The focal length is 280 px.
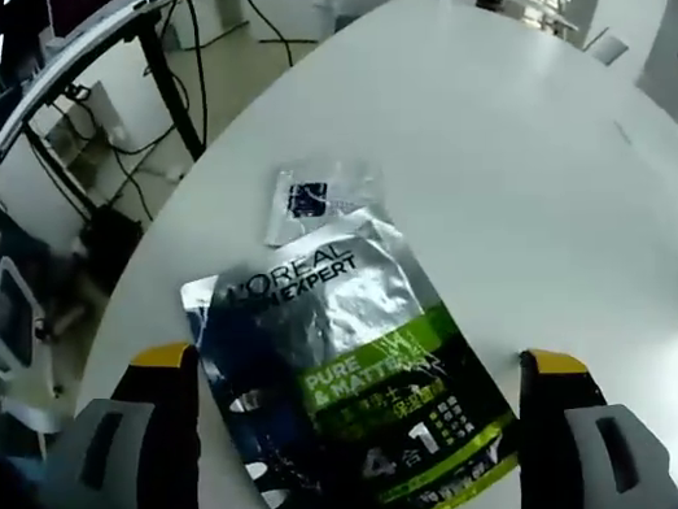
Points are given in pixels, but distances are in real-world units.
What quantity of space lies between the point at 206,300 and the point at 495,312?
0.493 ft

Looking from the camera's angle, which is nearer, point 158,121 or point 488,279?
point 488,279

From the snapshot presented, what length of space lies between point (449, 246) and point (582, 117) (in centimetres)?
29.5

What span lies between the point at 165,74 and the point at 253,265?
0.47m

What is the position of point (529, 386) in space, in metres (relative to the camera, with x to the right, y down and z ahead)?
(0.066, 0.049, 0.072)

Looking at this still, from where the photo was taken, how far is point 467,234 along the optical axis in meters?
0.14

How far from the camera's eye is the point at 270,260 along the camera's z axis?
0.468 feet

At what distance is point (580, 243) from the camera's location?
0.14m

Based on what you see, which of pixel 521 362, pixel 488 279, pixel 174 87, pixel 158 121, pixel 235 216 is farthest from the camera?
pixel 158 121

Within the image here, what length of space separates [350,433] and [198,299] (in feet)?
0.33

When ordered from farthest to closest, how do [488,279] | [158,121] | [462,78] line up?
[158,121]
[462,78]
[488,279]

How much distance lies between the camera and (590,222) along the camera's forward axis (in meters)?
0.14

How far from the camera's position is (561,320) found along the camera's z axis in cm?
11.5

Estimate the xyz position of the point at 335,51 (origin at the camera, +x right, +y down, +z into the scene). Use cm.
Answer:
(-1.0, -24.2, 26.7)

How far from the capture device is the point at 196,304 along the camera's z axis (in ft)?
0.44

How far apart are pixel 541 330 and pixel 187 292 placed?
19.4cm

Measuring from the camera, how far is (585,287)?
121 mm

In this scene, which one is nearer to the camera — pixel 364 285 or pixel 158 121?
pixel 364 285

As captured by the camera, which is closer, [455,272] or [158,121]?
[455,272]

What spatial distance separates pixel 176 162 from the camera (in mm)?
1278

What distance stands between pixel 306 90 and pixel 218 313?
20.5 centimetres

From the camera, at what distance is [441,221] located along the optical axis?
0.491 feet

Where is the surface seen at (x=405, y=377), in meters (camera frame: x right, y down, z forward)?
(0.027, 0.054, 0.109)
